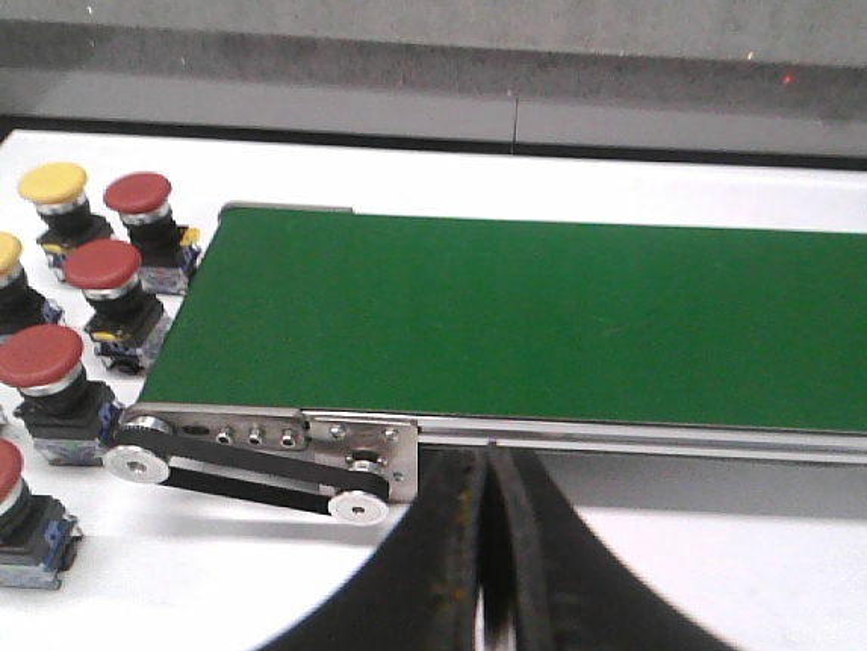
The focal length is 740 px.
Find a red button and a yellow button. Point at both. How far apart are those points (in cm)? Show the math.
Red button: at (136, 194), depth ≈ 43.3 cm
Yellow button: at (52, 183), depth ≈ 43.8 cm
Difference across the image ≈ 5.3 cm
Depth difference = 43.8 − 43.3 = 0.5 cm
Distance = √(difference across the image² + depth difference²) = √(5.3² + 0.5²) = 5.3 cm
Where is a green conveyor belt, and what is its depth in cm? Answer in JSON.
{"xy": [717, 327], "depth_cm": 38.2}
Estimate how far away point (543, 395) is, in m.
0.345
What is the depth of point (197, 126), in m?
0.616
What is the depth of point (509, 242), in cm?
42.4
